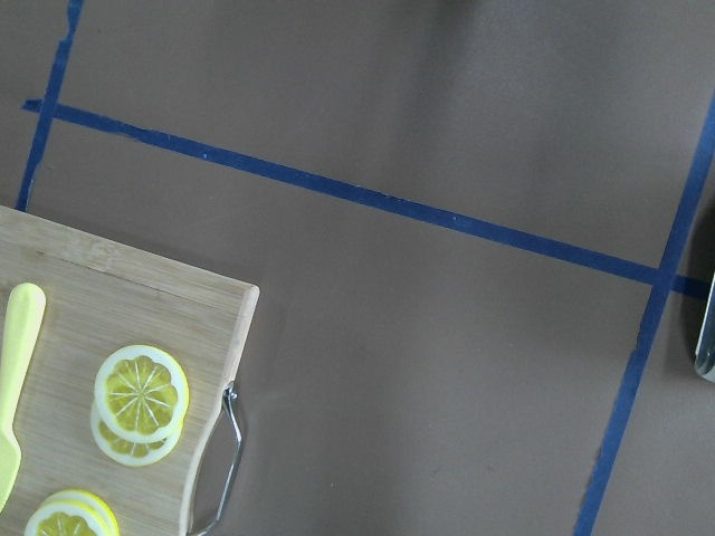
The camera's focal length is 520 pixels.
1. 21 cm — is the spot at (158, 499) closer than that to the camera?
No.
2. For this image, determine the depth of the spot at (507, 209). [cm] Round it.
31 cm.
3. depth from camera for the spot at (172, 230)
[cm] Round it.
33 cm.
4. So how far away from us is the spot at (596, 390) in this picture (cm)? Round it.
31 cm.
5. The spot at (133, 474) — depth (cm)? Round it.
32 cm.
